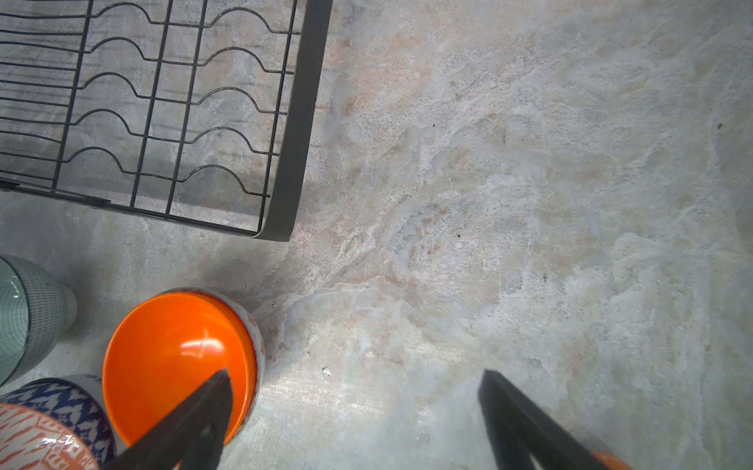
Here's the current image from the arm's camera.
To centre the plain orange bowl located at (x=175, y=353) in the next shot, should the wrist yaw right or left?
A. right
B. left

B

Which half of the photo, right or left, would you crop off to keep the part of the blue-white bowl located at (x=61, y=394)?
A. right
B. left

A

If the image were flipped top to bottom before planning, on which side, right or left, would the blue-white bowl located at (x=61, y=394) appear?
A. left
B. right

A

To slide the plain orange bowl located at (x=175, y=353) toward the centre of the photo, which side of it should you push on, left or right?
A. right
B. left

B

